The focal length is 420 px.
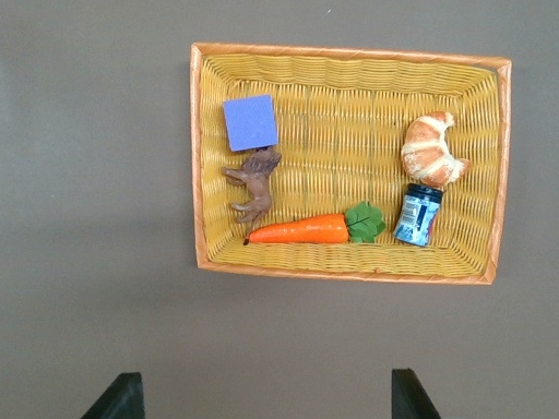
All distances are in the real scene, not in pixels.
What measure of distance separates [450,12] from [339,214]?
1.011 ft

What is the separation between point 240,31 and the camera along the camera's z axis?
1.891 ft

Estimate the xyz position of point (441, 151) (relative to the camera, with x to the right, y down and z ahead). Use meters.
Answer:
(0.209, -0.075, 0.537)

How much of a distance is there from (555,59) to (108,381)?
783 millimetres

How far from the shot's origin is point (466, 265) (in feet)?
1.81

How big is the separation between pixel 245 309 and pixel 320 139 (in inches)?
10.45

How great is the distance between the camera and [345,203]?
59.0 cm

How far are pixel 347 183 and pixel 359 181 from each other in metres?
0.02

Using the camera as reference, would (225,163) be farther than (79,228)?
No

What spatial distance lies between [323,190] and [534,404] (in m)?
0.45

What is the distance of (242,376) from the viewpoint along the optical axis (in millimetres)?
621

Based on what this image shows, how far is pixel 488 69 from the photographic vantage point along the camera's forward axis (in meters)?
0.51

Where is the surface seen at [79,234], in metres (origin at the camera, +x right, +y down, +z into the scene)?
(-0.287, 0.036, 0.615)

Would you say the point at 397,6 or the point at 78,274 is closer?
the point at 397,6

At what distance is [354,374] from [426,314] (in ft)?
0.45

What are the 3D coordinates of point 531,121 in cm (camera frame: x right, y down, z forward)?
(34.7, -12.1, 56.8)

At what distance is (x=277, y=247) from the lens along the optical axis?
0.58 meters

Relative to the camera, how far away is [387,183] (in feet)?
1.91

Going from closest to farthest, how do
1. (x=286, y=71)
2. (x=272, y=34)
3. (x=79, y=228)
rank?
(x=286, y=71) < (x=272, y=34) < (x=79, y=228)

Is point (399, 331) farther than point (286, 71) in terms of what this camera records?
Yes

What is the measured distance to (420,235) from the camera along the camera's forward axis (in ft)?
1.80

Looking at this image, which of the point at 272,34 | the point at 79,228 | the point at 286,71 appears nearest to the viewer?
the point at 286,71

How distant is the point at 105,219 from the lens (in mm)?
611
